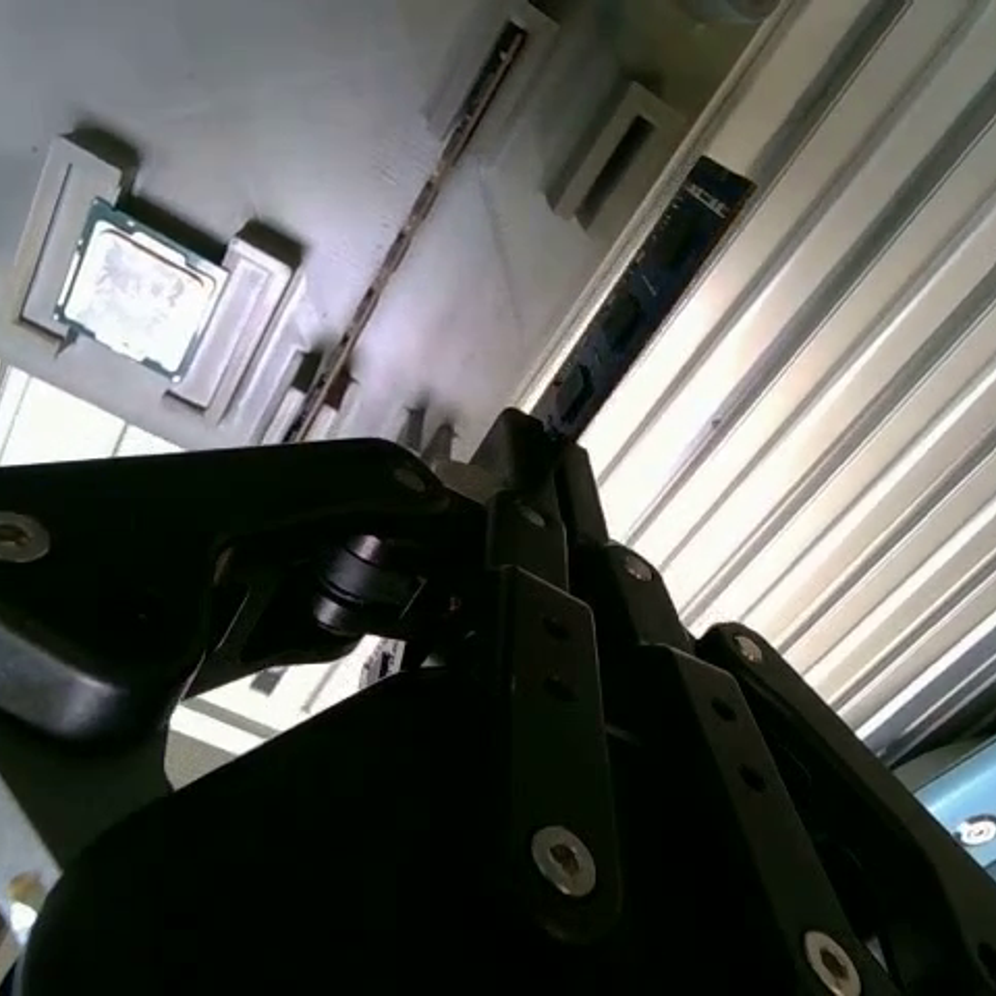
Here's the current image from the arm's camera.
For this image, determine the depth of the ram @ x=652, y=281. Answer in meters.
The ram @ x=652, y=281 lies at roughly 0.140 meters from the camera.

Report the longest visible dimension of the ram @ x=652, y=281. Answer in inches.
The maximum extent of the ram @ x=652, y=281 is roughly 2.1 inches.

